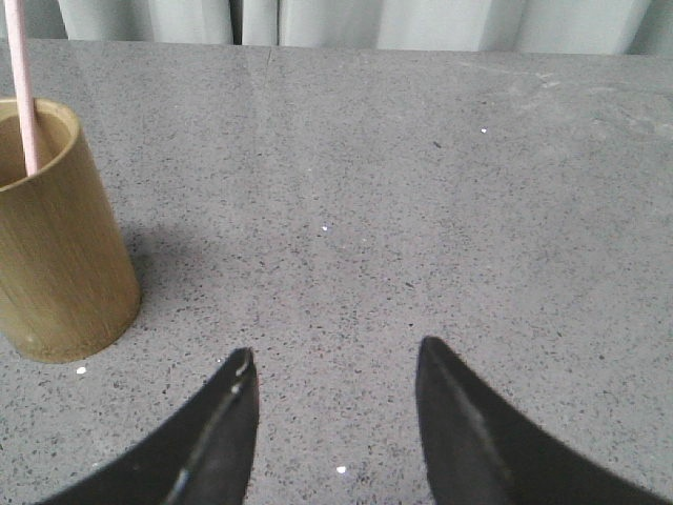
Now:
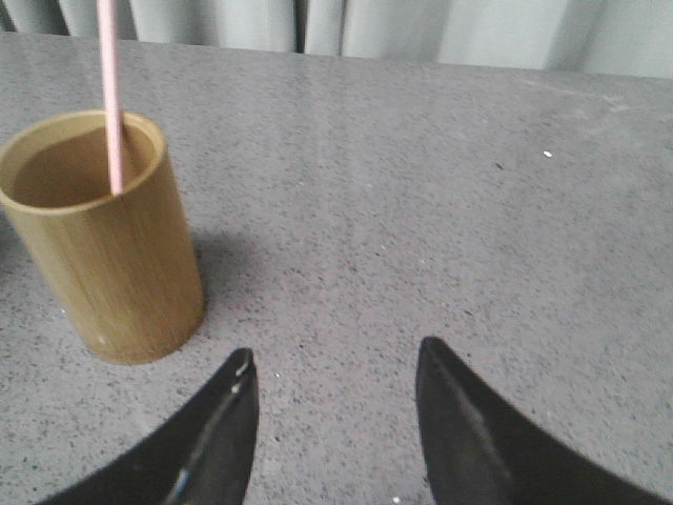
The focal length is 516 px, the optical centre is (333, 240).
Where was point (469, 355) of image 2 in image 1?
[412, 324]
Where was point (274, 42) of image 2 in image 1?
[210, 35]
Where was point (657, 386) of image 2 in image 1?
[592, 341]
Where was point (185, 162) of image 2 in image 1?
[119, 157]
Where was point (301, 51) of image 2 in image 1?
[238, 42]
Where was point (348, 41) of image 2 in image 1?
[286, 31]
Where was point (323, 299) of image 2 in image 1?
[264, 282]
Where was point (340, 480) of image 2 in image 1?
[284, 457]
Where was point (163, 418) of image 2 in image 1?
[99, 412]
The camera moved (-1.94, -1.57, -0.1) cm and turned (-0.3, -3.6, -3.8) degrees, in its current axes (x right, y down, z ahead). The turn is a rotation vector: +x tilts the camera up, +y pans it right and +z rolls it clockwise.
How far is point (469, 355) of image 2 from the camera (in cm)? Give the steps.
In image 1: (412, 324)
Lens distortion: small
Corrected for the turn = (412, 324) rotated by (0.3, 3.6, 3.8) degrees = (440, 328)
Shift in x = 440 - 469 = -29 px
Pixels from centre = 440 - 333 = 107 px
Depth = (focal length * move right - pixels from centre * move ahead) / shift = (516 * (-1.94) - 107 * (-0.1)) / (-29) = (-1001.04 - (-10.7)) / (-29) = -990.34 / (-29) = 34.1 cm
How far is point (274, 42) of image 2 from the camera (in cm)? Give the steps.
In image 1: (210, 35)
Lens distortion: small
Corrected for the turn = (210, 35) rotated by (0.3, 3.6, 3.8) degrees = (257, 28)
Shift in x = 257 - 274 = -17 px
Pixels from centre = 257 - 333 = -76 px
Depth = (focal length * move right - pixels from centre * move ahead) / shift = (516 * (-1.94) - (-76) * (-0.1)) / (-17) = (-1001.04 - 7.6) / (-17) = -1008.64 / (-17) = 59.3 cm
